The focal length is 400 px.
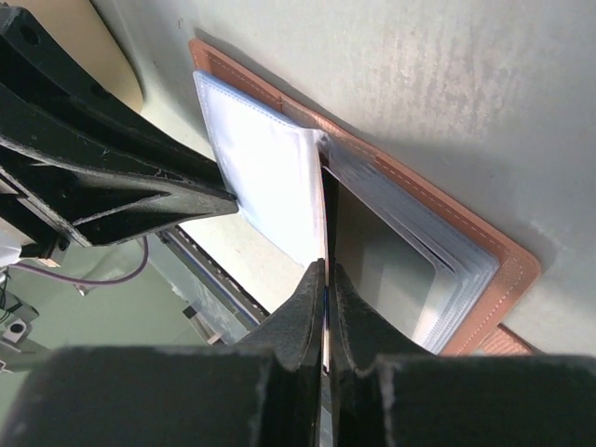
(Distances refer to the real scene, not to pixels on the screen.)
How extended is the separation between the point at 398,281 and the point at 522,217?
5.9 cm

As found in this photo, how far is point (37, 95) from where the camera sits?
0.601ft

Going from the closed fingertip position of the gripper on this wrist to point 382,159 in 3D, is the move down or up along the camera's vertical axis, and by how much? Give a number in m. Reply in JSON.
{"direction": "up", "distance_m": 0.037}

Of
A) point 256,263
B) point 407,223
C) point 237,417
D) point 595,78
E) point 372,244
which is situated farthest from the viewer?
point 256,263

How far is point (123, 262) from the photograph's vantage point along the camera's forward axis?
3.375 feet

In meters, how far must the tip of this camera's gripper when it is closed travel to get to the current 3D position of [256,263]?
0.182

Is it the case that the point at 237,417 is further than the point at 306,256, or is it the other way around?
the point at 306,256

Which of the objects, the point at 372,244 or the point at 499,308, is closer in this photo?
the point at 499,308

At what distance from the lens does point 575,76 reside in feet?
0.232

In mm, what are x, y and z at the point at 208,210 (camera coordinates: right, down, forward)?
(-48, -7, 221)

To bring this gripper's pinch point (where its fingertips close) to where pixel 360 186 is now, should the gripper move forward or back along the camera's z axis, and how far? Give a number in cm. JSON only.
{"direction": "back", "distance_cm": 2.1}

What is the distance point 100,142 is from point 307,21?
11.6 cm

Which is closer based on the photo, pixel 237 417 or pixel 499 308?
pixel 237 417

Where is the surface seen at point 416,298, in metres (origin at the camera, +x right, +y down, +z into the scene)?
(0.044, 0.027, 0.144)

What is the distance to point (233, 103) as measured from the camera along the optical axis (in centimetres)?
16.2

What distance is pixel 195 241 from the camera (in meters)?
0.484

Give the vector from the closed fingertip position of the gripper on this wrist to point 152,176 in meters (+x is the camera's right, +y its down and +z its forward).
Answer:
(-0.079, -0.039, 0.045)

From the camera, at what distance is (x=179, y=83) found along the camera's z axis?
220 millimetres

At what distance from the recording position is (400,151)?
11.9 centimetres

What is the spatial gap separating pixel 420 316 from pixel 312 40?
0.337ft

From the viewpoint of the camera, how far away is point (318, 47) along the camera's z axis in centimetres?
12.1

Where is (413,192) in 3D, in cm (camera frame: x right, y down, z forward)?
(3.6, -1.0, 12.3)

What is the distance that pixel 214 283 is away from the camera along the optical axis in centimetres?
52.0

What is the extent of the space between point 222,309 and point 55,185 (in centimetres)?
43.9

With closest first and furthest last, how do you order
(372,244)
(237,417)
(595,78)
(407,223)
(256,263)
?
(237,417) → (595,78) → (407,223) → (372,244) → (256,263)

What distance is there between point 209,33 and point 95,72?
113 millimetres
